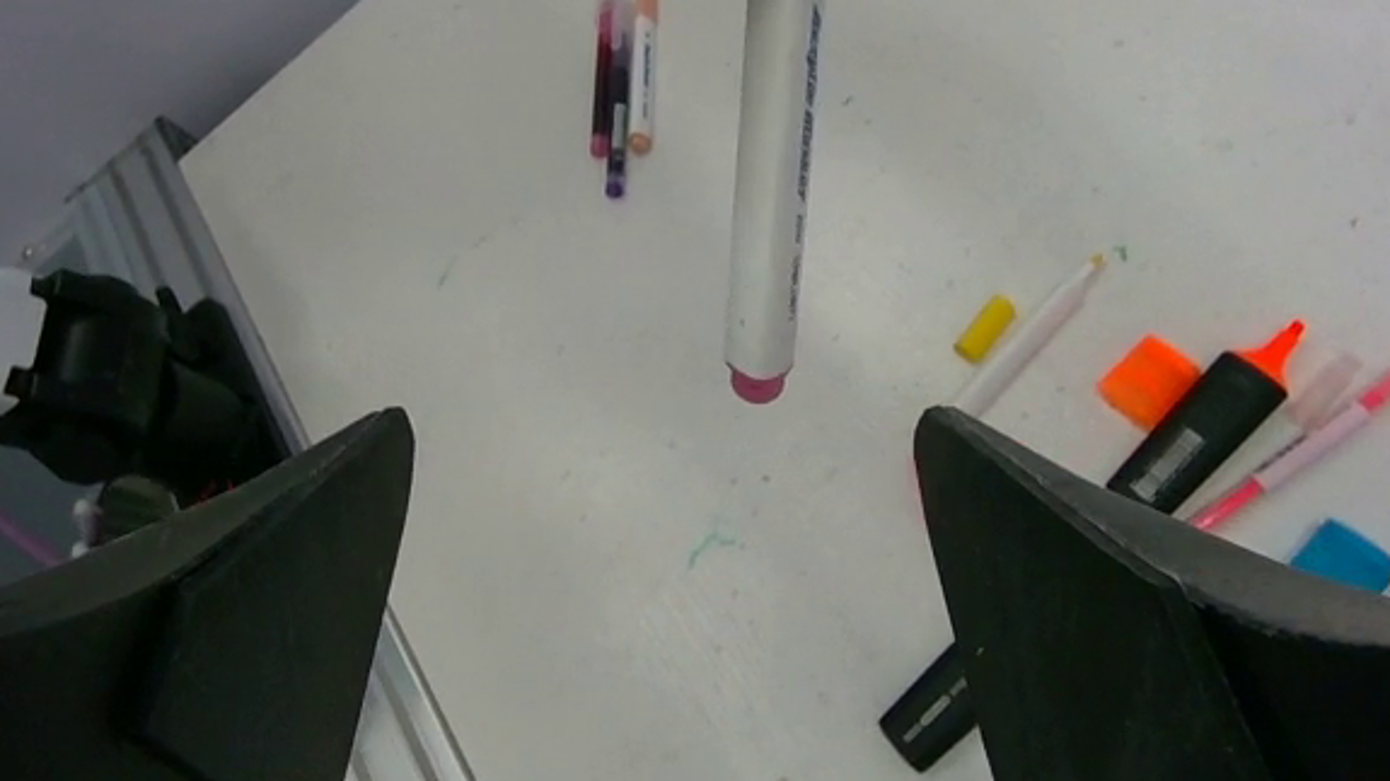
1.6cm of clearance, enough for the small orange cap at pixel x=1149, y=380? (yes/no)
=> No.
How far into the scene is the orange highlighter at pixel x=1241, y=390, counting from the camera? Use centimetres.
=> About 36.4cm.
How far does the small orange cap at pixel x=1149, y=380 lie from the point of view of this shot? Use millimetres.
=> Maybe 383mm.
